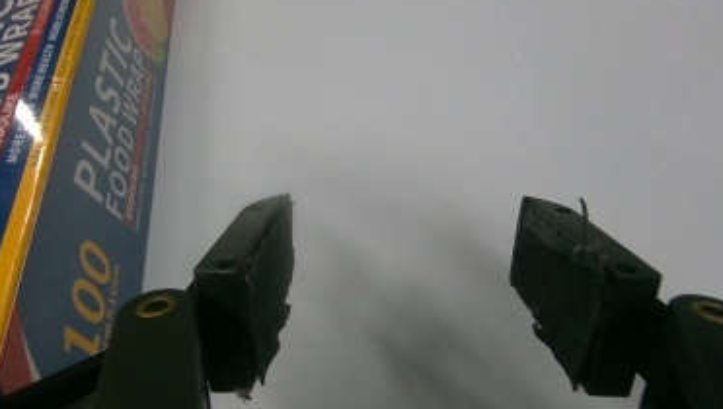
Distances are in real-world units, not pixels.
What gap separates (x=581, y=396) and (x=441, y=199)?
0.080m

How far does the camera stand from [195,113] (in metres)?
0.199

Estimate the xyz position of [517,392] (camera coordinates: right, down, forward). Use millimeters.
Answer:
(48, 58, 128)

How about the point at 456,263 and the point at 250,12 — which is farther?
the point at 250,12

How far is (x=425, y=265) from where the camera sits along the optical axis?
15.2cm

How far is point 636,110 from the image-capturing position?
182 mm

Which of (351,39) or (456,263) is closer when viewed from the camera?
(456,263)

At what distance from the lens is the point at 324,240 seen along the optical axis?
16.0 centimetres

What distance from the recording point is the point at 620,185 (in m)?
0.163

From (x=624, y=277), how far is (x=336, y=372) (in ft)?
0.312

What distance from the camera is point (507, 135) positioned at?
0.180 m

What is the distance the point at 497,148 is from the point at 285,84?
0.340ft

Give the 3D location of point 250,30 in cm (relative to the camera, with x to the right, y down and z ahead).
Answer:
(-6.0, -9.4, 22.9)

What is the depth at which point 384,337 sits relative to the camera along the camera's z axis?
5.51 inches

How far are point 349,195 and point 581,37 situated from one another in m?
0.142

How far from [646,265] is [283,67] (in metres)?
0.184

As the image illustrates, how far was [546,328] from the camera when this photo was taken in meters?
0.085

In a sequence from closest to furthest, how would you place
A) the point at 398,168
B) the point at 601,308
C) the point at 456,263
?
the point at 601,308
the point at 456,263
the point at 398,168

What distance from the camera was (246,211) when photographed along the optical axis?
0.092m

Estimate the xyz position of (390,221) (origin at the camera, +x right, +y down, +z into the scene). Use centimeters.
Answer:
(1.1, 0.6, 16.2)

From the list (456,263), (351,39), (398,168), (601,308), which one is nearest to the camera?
(601,308)

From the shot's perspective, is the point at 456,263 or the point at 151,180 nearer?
the point at 456,263

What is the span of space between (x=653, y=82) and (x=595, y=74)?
0.081 ft
